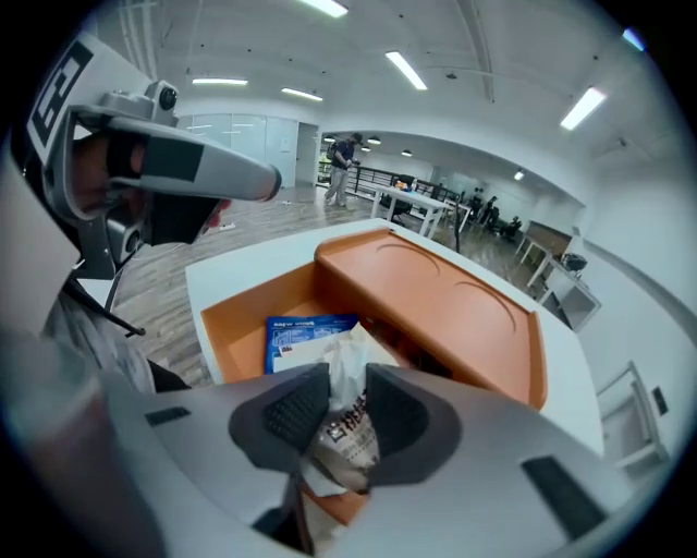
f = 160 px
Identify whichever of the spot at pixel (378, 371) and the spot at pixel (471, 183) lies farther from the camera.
the spot at pixel (471, 183)

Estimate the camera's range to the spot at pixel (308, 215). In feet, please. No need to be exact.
Maybe 9 feet.

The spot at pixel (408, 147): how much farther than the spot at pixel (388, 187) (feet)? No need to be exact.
6 feet farther.

